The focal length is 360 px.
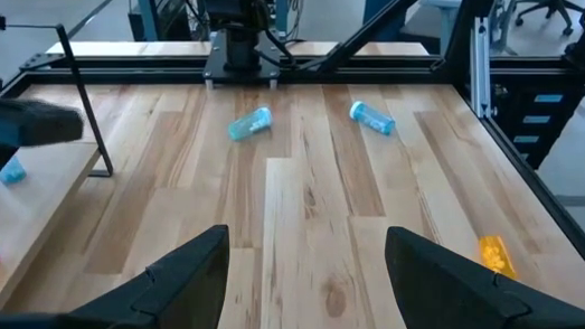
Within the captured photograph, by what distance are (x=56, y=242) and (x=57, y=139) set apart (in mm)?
168

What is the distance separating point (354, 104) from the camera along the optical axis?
0.535m

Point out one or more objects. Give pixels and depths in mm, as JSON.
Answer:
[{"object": "lone orange bottle", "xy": [494, 254], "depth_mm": 340}]

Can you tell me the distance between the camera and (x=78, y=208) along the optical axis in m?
0.391

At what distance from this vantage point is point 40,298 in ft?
1.002

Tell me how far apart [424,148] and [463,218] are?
0.127m

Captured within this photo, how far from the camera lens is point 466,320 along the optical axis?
6.9 centimetres

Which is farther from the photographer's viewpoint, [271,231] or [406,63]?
[406,63]

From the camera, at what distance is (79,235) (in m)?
0.361

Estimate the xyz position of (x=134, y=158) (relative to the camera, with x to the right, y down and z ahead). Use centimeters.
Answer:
(-20.4, -0.8, 46.2)

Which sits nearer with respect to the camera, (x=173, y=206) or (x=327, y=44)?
(x=173, y=206)

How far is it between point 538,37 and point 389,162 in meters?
3.393

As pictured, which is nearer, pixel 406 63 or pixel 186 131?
pixel 186 131

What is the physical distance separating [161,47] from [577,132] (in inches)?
90.86

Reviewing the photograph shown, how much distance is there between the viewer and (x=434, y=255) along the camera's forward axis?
0.278 feet

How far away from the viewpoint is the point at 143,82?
2.015ft

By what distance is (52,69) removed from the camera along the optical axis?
2.011 feet

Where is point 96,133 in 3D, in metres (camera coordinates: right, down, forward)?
(-0.217, -0.034, 0.395)
